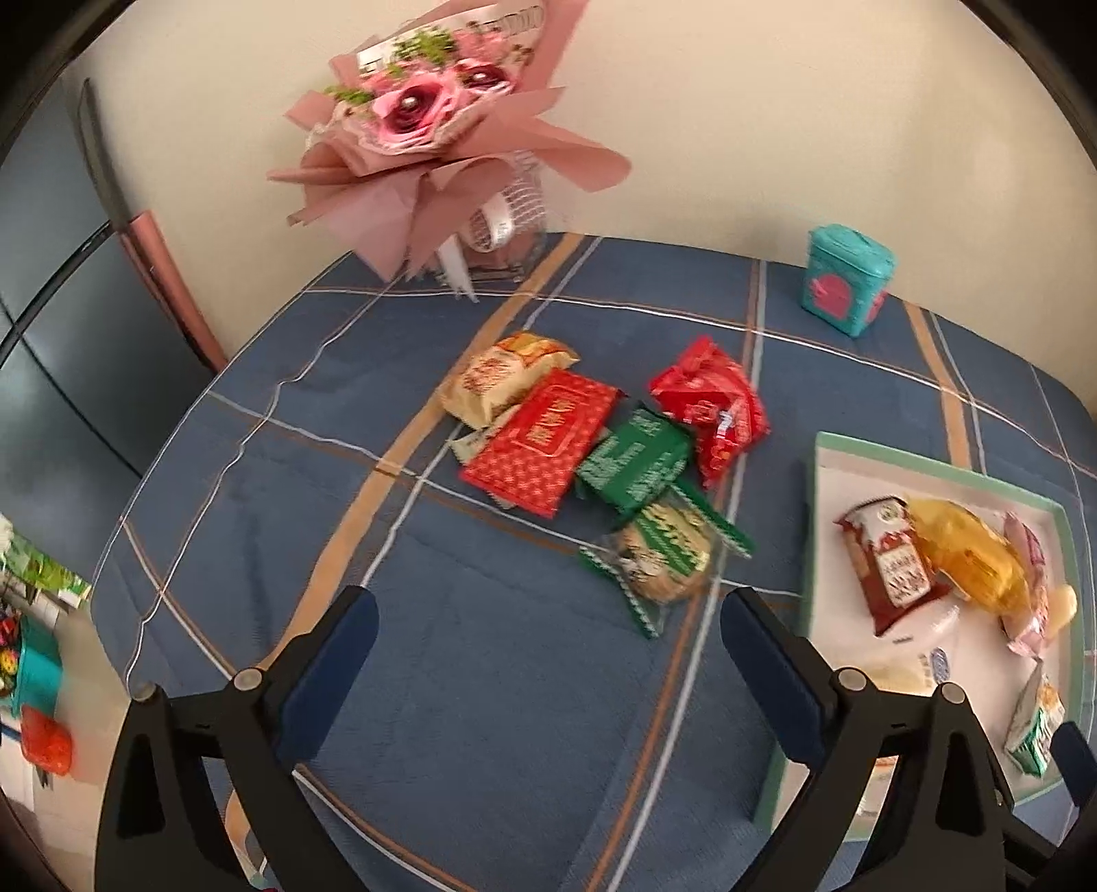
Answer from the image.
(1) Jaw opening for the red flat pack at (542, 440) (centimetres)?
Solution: Roughly 5.6 cm
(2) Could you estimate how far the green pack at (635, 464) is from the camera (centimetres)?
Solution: Roughly 24.4 cm
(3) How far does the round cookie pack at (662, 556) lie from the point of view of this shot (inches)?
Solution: Roughly 8.4 in
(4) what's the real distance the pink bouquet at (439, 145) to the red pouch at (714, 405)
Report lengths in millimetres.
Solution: Roughly 282 mm
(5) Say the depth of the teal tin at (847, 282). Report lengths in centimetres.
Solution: Roughly 28.1 cm
